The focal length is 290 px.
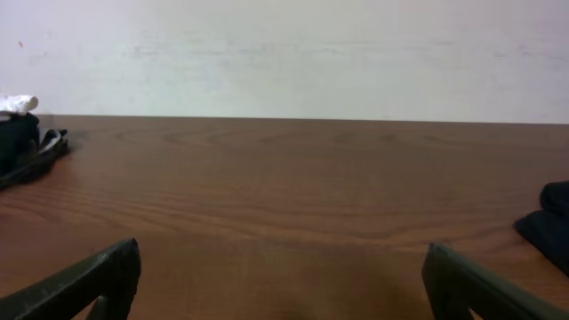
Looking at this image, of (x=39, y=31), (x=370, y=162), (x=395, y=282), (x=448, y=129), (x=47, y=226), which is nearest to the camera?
(x=395, y=282)

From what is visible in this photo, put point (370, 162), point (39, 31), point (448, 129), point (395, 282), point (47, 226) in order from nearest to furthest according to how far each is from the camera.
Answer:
point (395, 282)
point (47, 226)
point (370, 162)
point (448, 129)
point (39, 31)

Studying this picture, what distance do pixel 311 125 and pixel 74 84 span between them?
55.2cm

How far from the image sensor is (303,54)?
55.2cm

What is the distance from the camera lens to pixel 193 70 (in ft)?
1.96

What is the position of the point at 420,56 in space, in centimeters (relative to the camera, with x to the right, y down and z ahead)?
(25.3, -18.7, 52.4)

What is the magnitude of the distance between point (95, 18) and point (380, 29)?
559 millimetres

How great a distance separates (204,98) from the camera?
24.60 inches

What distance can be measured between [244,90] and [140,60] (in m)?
0.23

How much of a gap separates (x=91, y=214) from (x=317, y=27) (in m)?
0.47

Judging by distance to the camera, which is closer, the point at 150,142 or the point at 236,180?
the point at 236,180

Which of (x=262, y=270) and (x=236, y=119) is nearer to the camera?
(x=262, y=270)

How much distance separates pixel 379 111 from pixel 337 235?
341mm

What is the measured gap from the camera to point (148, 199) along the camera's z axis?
0.40m

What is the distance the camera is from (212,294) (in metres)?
0.27

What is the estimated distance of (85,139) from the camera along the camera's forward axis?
58.0 centimetres

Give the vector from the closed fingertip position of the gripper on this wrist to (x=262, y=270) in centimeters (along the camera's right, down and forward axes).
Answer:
(-1.9, 7.8, 19.7)

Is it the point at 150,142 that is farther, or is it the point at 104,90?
the point at 104,90

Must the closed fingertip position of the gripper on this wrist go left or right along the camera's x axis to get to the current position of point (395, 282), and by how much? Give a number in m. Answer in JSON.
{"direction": "right", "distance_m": 0.108}

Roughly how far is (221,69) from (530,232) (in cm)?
54.8

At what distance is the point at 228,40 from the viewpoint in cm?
56.0

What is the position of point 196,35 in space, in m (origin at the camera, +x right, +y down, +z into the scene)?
(-0.168, -0.243, 0.564)

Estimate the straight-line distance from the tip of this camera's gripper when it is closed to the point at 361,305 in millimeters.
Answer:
199

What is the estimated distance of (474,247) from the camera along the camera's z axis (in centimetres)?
30.5

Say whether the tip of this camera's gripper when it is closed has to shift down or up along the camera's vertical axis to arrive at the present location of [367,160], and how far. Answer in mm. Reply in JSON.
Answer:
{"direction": "up", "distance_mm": 32}

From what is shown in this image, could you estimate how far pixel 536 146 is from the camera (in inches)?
19.00

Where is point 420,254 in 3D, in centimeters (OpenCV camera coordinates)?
(14.5, 10.0, 30.0)
